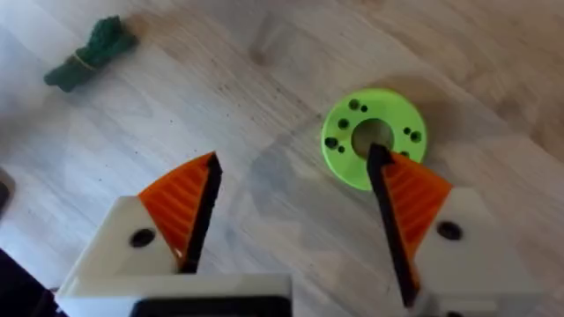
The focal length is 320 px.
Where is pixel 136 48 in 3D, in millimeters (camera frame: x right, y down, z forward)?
(-153, -108, 329)

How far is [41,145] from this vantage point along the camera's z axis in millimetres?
352

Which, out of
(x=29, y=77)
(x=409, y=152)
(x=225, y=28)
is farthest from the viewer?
(x=29, y=77)

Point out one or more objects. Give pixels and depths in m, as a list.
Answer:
- lime-green disc (373,136): 0.289 m
- table (219,88): 0.317 m
- vegetable (91,52): 0.314 m

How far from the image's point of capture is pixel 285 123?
0.309 m

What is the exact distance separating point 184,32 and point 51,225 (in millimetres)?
259

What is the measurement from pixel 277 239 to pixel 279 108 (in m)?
0.128

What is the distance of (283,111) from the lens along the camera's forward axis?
12.16 inches

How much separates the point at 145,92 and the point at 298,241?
0.215 meters

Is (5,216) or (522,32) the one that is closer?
(522,32)

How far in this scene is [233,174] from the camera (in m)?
0.320

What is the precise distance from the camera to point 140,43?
328 mm

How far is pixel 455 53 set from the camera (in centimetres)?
28.3

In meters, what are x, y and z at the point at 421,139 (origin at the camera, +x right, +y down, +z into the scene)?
(0.115, -0.013, 0.273)

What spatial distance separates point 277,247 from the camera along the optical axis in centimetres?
31.8

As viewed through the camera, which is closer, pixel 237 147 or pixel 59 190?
pixel 237 147

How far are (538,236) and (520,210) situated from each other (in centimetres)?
2.7

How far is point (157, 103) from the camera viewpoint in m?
0.328
